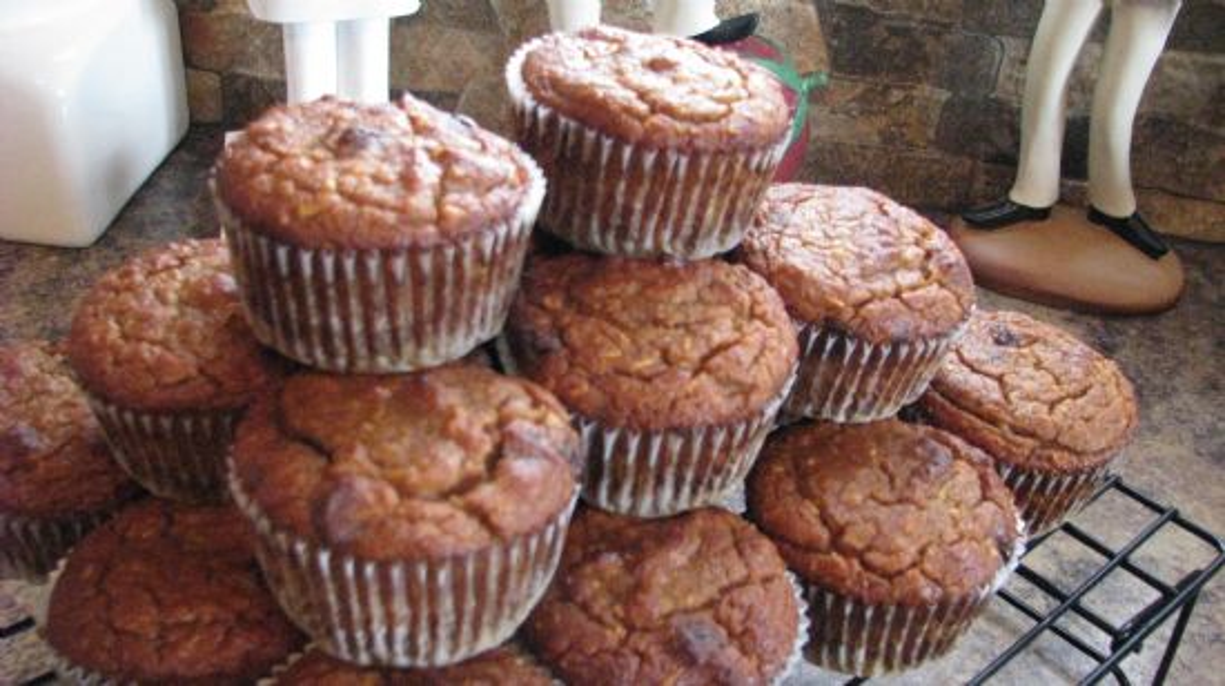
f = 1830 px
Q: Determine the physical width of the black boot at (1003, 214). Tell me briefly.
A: 0.010 m
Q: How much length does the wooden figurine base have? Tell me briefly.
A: Roughly 0.083 m at its longest.
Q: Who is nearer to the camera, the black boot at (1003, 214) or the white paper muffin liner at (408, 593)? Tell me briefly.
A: The white paper muffin liner is closer to the camera.
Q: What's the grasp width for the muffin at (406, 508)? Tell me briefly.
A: It's about 0.067 m across.
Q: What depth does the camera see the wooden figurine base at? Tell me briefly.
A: I'd say 0.648 m.
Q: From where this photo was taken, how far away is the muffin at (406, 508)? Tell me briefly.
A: I'd estimate 0.360 m.
